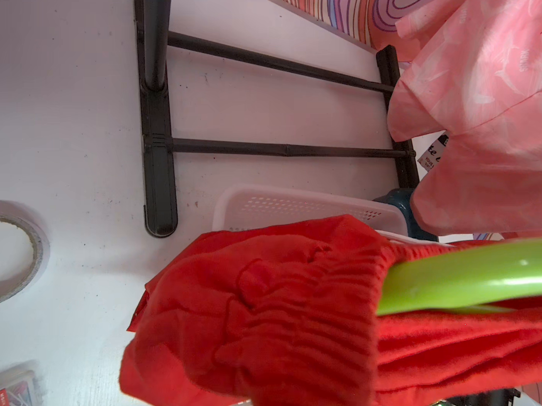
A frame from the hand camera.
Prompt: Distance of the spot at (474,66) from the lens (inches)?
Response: ~11.6 in.

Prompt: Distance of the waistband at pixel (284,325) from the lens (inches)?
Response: ~3.8 in.

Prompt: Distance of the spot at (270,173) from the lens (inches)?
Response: ~18.6 in.

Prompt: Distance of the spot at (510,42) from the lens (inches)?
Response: ~11.3 in.

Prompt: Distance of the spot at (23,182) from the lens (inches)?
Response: ~13.1 in.

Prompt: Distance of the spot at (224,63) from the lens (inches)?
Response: ~18.2 in.

